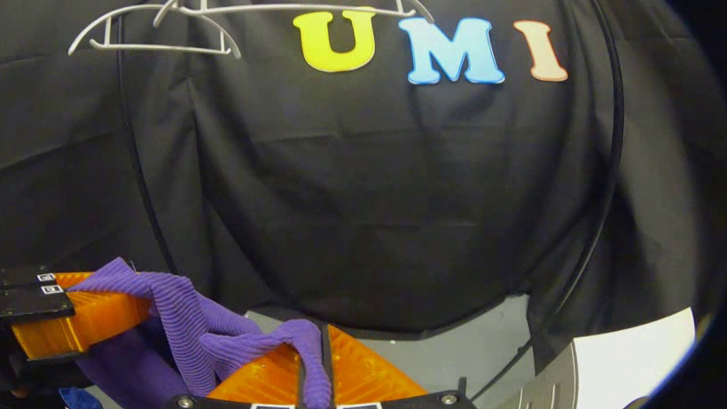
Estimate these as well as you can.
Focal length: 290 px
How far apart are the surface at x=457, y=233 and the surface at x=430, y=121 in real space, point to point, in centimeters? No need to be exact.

44 centimeters

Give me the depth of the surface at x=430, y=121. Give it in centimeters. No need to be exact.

87 centimeters

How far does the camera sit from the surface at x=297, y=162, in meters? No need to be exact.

0.96 meters

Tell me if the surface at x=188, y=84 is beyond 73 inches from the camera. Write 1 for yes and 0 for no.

0

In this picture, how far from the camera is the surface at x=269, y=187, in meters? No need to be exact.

1.00 meters

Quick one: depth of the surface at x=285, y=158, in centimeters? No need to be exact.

96 centimeters

